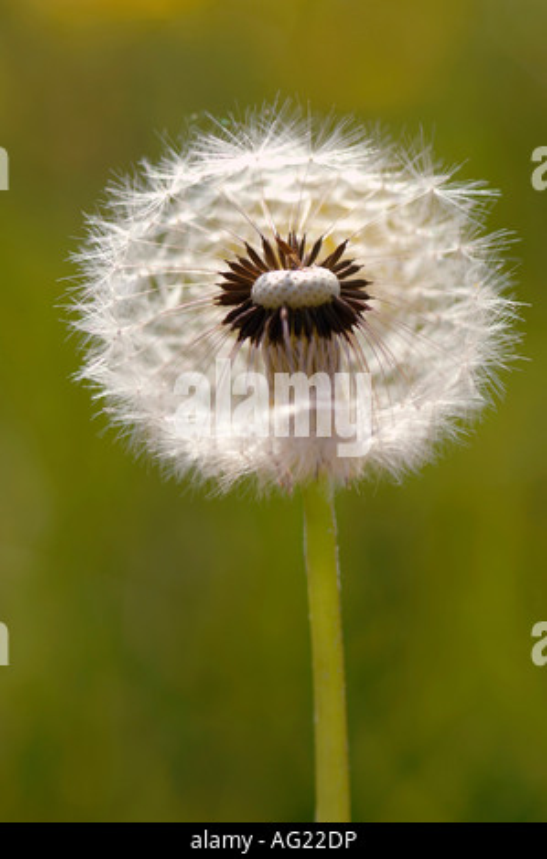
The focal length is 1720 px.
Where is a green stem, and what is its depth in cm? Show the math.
Location: (328, 655)
Opposite edges: (321, 479), (335, 819)
Size in the image = sqrt((335 - 321)**2 + (819 - 479)**2) = 340 px
True size ~ 3.5 cm
Depth = focal length * true size / size in the image = 1720 * 3.5 / 340 = 17.7 cm
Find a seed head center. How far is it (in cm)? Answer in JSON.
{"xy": [295, 287], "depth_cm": 17.5}
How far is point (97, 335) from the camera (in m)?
0.194
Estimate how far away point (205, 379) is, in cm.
19.6
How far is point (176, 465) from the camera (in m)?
0.184
